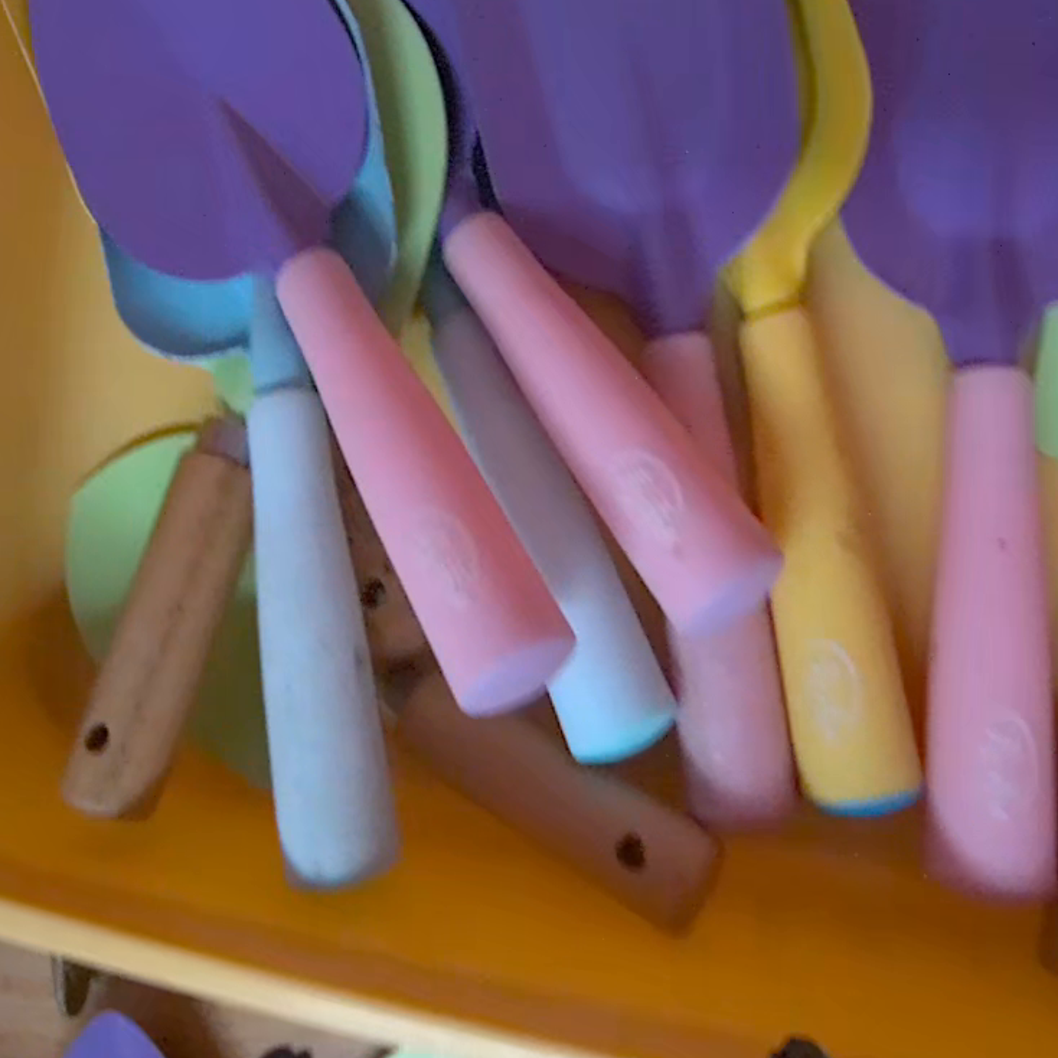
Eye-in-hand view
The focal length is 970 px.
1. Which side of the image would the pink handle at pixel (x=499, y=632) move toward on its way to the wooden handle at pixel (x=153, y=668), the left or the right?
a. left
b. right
a
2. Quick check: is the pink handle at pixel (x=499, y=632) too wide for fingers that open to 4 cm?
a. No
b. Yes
a
